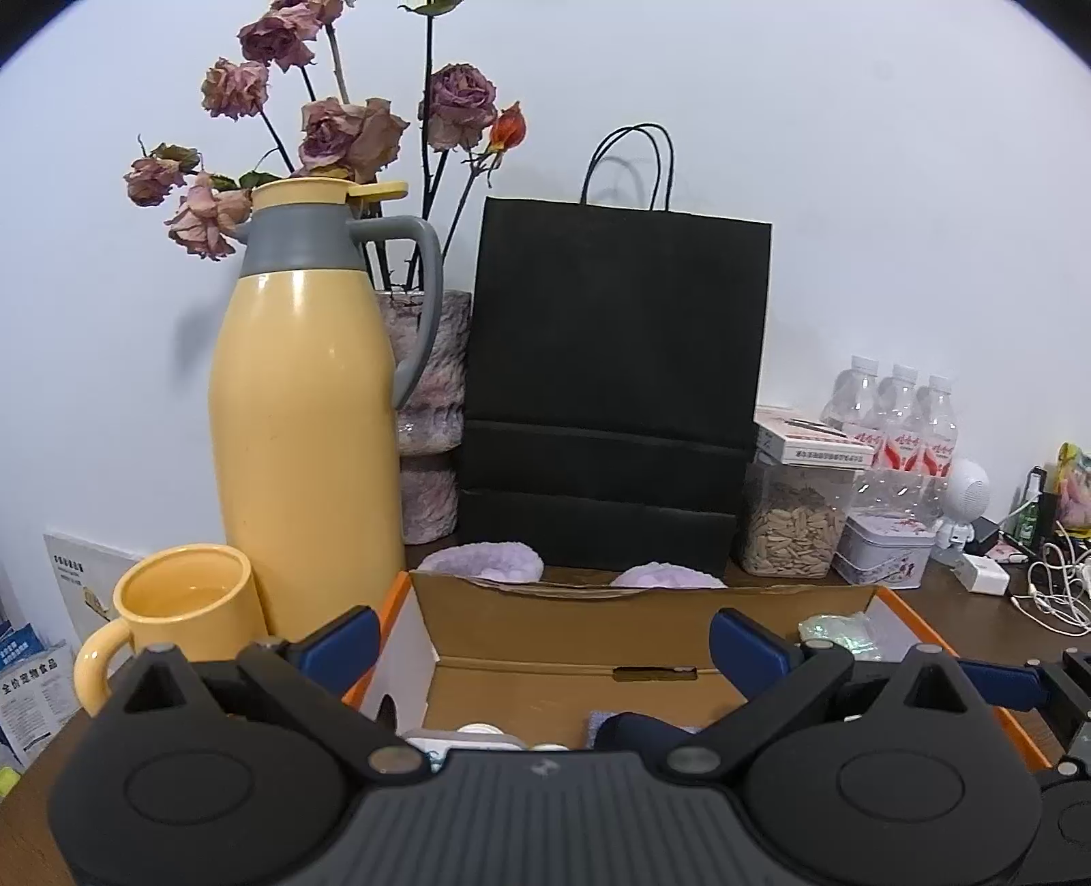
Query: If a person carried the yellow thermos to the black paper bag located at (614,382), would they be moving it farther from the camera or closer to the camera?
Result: Farther
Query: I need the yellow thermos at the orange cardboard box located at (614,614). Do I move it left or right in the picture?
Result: Right
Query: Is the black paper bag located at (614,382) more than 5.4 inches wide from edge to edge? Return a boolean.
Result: True
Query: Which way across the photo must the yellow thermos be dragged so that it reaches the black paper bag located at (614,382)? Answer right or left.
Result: Right
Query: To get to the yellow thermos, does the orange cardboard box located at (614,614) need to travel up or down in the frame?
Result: Up
